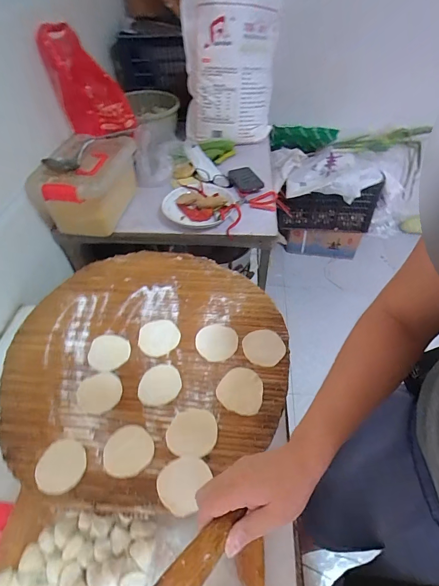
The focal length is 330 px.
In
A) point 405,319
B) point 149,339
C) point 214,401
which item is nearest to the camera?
point 405,319

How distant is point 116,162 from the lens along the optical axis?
911 mm

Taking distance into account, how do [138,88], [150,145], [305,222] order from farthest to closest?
[305,222], [138,88], [150,145]

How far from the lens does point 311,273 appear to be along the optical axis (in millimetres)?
1799

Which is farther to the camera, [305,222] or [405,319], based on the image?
[305,222]

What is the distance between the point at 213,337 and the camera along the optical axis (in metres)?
0.56

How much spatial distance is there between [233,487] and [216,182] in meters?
0.90

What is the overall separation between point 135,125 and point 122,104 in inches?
3.92

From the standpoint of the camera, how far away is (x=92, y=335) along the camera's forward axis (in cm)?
57.2

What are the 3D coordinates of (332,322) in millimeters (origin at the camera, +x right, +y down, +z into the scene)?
(578, 151, 1679)

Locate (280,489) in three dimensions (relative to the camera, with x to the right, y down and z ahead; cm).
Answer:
(5.7, 18.3, 30.7)

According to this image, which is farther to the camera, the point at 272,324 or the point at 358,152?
the point at 358,152

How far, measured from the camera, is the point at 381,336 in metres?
0.37

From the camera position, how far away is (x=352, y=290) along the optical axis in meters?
1.81

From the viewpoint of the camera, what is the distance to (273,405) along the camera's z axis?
0.48 metres

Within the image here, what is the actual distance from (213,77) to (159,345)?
945 millimetres

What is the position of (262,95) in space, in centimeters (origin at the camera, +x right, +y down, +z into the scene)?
(14.5, -67.6, 112.5)

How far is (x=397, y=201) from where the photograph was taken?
172.1 centimetres

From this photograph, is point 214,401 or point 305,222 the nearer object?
point 214,401

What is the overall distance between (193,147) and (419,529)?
111.3cm

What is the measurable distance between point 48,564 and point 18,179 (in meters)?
1.07

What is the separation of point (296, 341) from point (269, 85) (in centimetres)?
107.4

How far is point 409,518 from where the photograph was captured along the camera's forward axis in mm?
345
